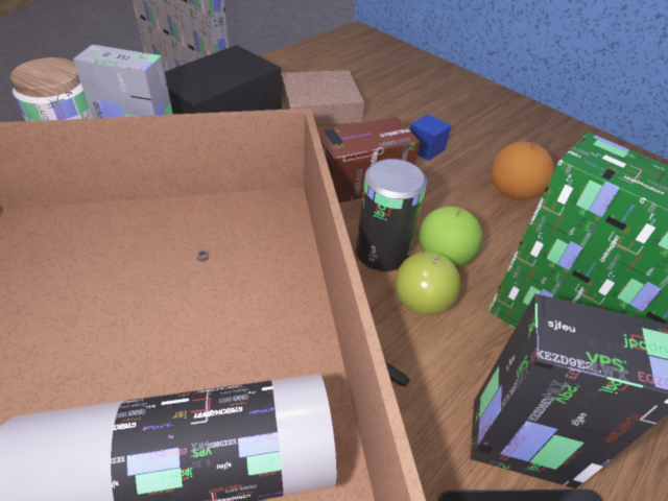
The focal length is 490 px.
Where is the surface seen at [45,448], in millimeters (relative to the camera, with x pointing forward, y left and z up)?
(337, 198, -136)

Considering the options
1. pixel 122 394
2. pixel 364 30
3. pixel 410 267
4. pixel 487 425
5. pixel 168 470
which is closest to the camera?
pixel 168 470

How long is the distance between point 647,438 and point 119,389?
1.642 feet

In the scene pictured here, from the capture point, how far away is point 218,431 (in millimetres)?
353

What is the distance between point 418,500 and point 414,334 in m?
0.239

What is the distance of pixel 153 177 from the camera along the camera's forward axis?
628mm

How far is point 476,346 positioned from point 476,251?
11.1cm

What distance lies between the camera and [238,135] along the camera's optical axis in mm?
606

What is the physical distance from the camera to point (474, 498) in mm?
410

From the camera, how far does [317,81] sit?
82.1 cm

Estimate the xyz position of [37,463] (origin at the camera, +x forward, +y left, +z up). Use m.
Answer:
(0.331, 0.200, -0.144)

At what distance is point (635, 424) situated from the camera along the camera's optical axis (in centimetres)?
33.9

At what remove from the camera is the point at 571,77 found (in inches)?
32.91

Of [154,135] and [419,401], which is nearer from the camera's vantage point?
[419,401]

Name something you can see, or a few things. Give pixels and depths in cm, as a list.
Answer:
- cube [430,136]: 72.2 cm
- box [324,95]: 79.2 cm

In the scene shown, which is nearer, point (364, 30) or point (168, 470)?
point (168, 470)

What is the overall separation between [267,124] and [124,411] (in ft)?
1.217

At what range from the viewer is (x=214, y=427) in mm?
354
